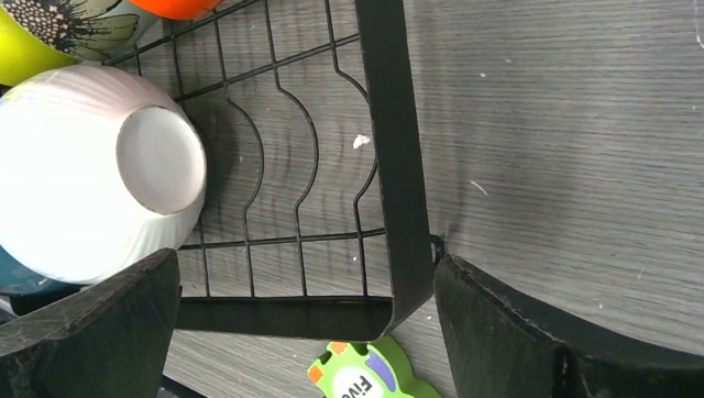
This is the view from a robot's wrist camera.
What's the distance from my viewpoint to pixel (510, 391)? 95 mm.
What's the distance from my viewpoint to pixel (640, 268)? 198 mm.
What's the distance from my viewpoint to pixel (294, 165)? 268 mm.
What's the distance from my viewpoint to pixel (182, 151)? 235 mm.
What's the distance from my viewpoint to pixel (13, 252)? 211 mm.
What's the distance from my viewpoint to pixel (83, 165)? 200 mm.
